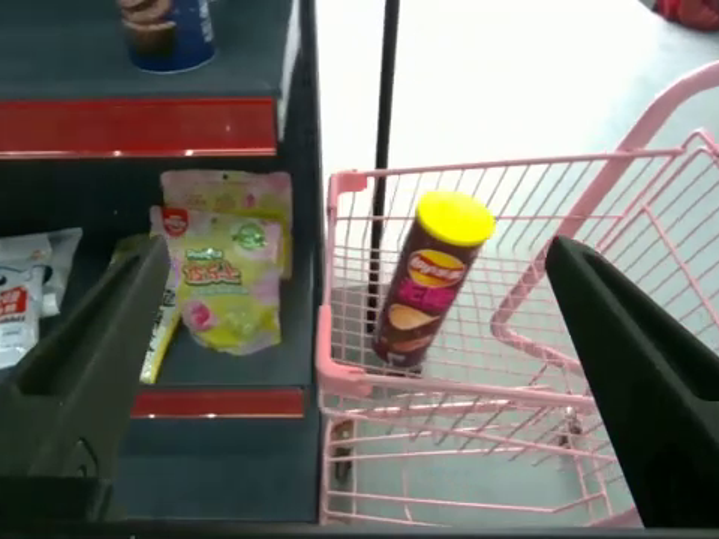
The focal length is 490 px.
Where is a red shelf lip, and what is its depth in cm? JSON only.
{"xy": [207, 126], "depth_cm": 35.9}
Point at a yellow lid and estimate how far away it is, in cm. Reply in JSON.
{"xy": [454, 216], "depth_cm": 43.2}
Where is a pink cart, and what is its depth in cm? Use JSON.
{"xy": [474, 466], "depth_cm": 109.7}
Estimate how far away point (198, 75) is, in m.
0.366
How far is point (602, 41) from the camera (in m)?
2.670
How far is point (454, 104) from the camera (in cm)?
231.1
